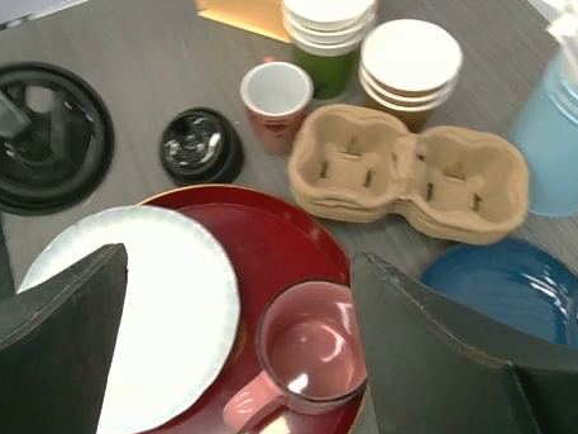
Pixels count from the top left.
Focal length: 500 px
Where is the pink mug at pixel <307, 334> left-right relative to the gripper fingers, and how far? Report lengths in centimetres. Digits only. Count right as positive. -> 5.8
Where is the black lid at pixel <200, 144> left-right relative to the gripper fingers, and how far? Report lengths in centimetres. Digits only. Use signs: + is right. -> -4.6
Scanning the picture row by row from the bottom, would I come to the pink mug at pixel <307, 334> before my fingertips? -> yes
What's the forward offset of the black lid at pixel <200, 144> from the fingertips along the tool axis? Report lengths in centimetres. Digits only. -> 29.6
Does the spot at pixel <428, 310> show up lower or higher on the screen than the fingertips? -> lower
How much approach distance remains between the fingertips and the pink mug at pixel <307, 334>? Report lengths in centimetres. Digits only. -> 11.3
